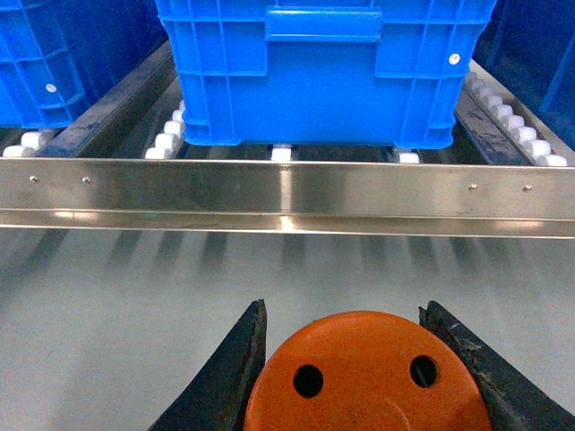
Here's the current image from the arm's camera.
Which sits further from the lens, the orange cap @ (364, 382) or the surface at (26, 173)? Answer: surface at (26, 173)
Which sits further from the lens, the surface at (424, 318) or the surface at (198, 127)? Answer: surface at (198, 127)
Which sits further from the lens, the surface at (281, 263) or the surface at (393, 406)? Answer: surface at (281, 263)
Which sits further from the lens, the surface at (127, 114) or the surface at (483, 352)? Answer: surface at (127, 114)
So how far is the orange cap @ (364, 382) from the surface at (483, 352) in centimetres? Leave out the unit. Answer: 2.8
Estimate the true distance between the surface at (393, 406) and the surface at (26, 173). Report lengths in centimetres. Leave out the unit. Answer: 43.4
